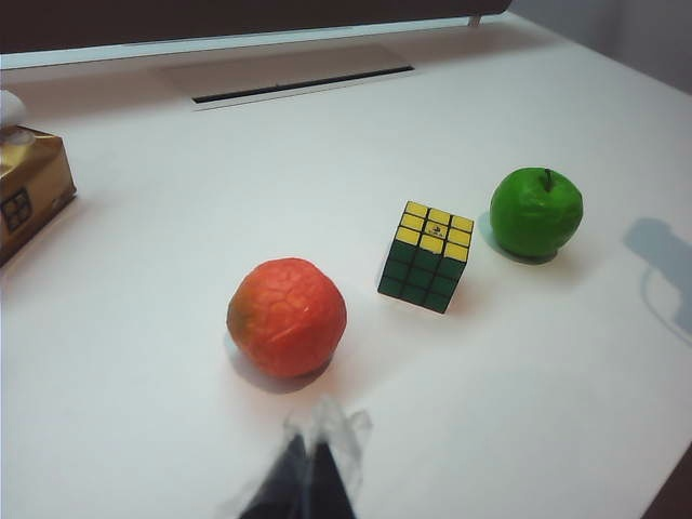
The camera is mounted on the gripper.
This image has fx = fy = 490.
- From the camera's view, if the gripper moved a little leftward, would the space between it and the apple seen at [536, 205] get larger or smaller?
- Larger.
- If the gripper moved sideways into the apple, which side of the gripper, right or left, would trail behind the contact, as the camera sees it?
- Left.
- If you swept your eyes down from the top edge of the picture, which of the apple or the orange seen at [287, 308] would you come to first?
- The apple.
- Starting a slow downward pan at the top of the picture, which would a viewer see before the other: the apple or the orange seen at [287, 308]?
- The apple.
